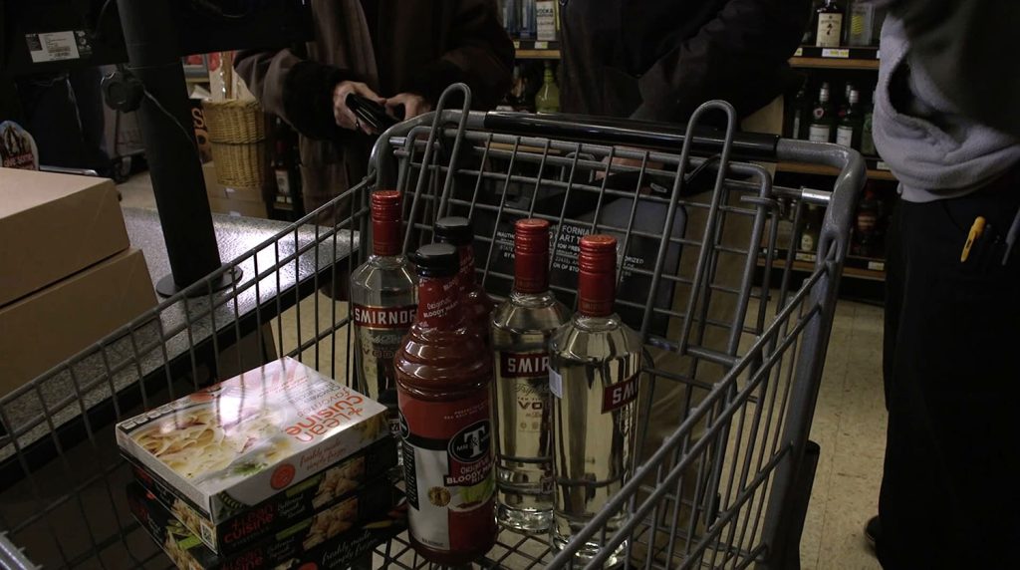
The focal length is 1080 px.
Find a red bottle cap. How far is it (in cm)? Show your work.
Location: (597, 275)
Edge pixels: (595, 316), (599, 234)
Apparent size = √((599 − 595)² + (316 − 234)²) = 82 px
True size ≈ 7.2 cm
Depth = focal length × true size ÷ apparent size = 1080 × 7.2 ÷ 82 = 94.8 cm
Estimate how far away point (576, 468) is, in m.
1.063
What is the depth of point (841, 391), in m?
2.823
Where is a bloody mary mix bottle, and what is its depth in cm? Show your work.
Location: (446, 419)
Edge pixels: (433, 244), (455, 562)
Apparent size = √((455 − 433)² + (562 − 244)²) = 319 px
True size ≈ 29.8 cm
Depth = focal length × true size ÷ apparent size = 1080 × 29.8 ÷ 319 = 100.9 cm
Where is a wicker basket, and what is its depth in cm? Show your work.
Location: (237, 142)
Edge pixels: (228, 101), (247, 186)
Apparent size = √((247 − 228)² + (186 − 101)²) = 87 px
True size ≈ 32.5 cm
Depth = focal length × true size ÷ apparent size = 1080 × 32.5 ÷ 87 = 403.4 cm
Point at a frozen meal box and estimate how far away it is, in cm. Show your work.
Location: (251, 435)
Edge pixels: (132, 460), (383, 409)
Apparent size = √((383 − 132)² + (460 − 409)²) = 256 px
True size ≈ 24.3 cm
Depth = focal length × true size ÷ apparent size = 1080 × 24.3 ÷ 256 = 102.5 cm
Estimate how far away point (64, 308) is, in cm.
126.1
